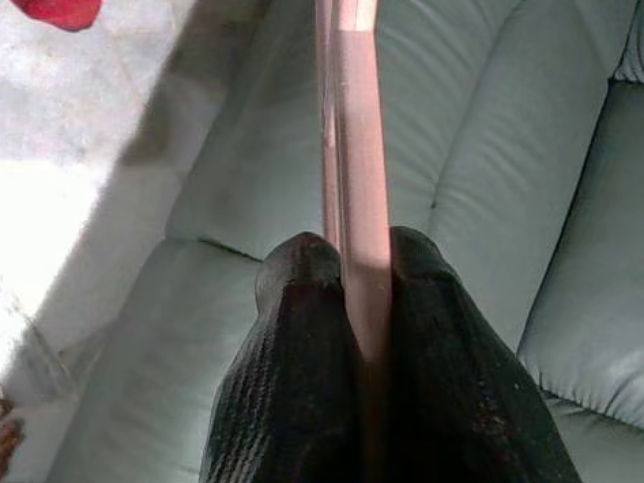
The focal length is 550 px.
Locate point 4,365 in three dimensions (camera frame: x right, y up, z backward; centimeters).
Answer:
(-44.4, -17.3, -76.3)

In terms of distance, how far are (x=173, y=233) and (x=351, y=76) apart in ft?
2.32

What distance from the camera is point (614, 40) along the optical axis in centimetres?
87.0

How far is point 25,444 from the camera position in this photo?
2.604 feet

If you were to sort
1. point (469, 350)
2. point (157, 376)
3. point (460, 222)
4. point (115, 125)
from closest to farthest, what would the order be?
point (469, 350)
point (157, 376)
point (460, 222)
point (115, 125)

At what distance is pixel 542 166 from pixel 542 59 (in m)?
0.15

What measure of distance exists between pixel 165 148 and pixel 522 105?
0.53 m

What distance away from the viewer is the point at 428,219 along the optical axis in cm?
64.7

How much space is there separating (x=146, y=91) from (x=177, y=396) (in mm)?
496

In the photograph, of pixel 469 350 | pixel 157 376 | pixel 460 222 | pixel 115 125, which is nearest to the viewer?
pixel 469 350

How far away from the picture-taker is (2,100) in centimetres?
70.5

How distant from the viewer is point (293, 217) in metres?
0.53

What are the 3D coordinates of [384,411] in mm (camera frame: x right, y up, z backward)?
(8, -21, -69)

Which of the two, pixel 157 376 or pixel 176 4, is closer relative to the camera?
pixel 157 376

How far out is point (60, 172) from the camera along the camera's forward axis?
763mm

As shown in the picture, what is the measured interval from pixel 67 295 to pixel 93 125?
0.826 ft

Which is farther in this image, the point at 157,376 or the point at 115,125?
the point at 115,125

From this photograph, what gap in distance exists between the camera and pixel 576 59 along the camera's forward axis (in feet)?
2.63

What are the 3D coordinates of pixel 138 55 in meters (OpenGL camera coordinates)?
(-0.275, 0.279, -0.801)

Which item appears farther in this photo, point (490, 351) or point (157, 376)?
point (157, 376)

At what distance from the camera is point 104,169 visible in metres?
0.80

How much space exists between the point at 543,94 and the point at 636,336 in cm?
36.6

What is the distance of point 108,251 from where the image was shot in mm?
821
